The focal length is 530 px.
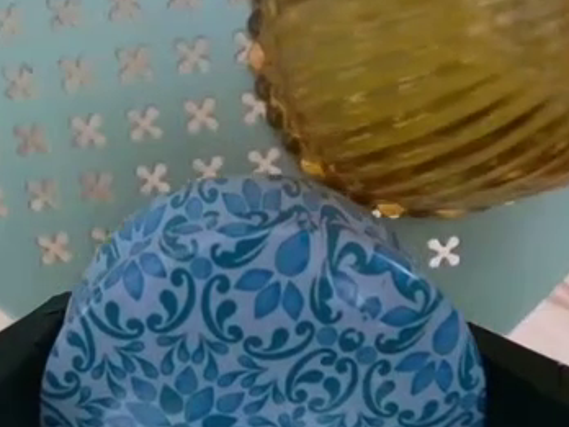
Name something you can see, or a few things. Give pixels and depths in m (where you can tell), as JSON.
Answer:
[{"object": "blue patterned candle stick holder", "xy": [264, 362], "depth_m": 0.066}, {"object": "amber holder", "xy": [452, 61]}]

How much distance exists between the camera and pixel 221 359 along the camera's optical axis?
2.55 inches

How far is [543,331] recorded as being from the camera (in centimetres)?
30.2

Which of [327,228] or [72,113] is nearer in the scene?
[327,228]

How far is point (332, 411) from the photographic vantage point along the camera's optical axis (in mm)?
69

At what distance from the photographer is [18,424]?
66mm

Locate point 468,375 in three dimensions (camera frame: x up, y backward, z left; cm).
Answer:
(-2.1, -7.3, -2.3)

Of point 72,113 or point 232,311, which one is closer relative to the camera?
point 232,311

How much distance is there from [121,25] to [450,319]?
76 mm

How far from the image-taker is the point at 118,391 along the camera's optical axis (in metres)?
0.07

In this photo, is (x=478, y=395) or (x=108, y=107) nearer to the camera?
(x=478, y=395)

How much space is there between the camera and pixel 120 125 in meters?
0.10

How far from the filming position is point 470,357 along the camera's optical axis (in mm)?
73

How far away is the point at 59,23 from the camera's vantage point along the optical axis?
0.316ft

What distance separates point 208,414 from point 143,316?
15mm

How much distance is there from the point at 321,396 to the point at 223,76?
6.1 cm

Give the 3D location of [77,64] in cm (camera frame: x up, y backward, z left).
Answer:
(2.9, -9.8, 4.0)

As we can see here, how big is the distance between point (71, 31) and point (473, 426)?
9.4 cm
